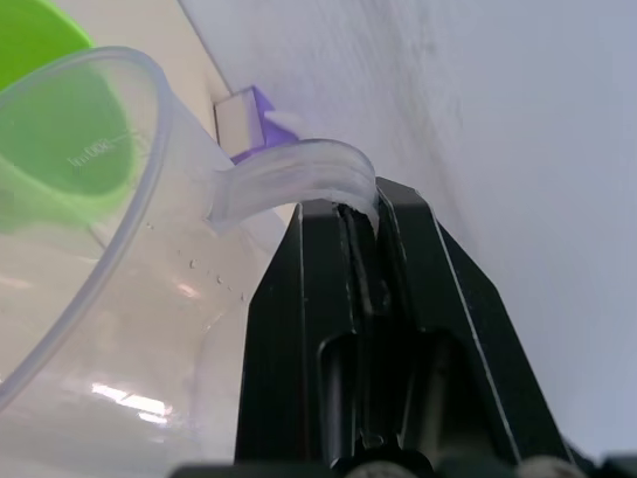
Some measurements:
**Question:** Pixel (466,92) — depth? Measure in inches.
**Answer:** About 25.9 in from the camera.

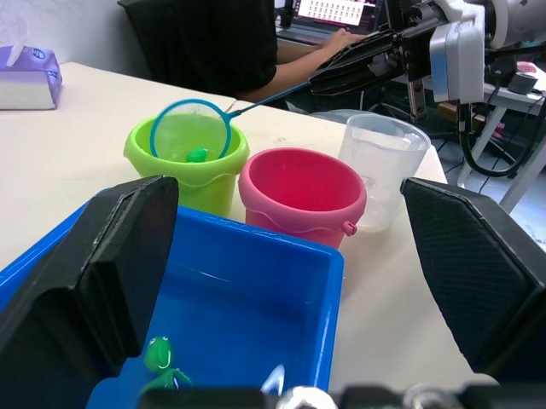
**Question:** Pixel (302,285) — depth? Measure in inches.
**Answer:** About 9.8 in from the camera.

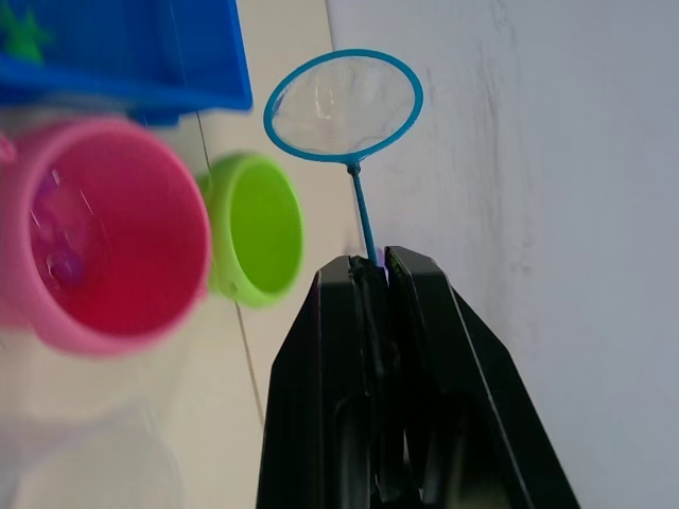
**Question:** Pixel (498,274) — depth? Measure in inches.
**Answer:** About 29.4 in from the camera.

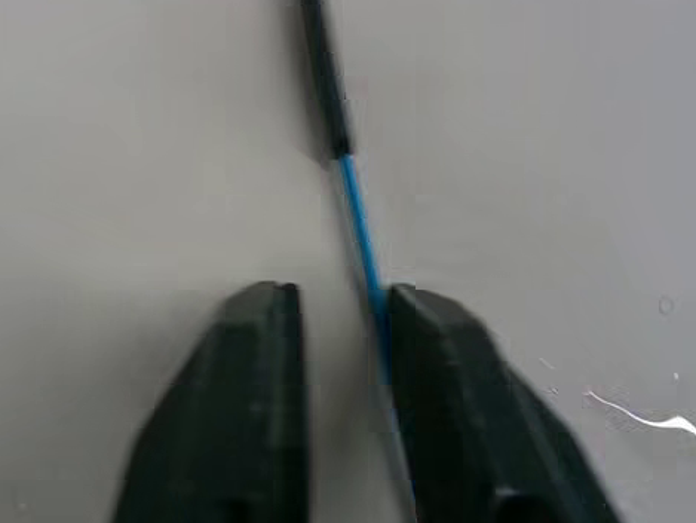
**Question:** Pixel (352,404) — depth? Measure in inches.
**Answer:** About 3.9 in from the camera.

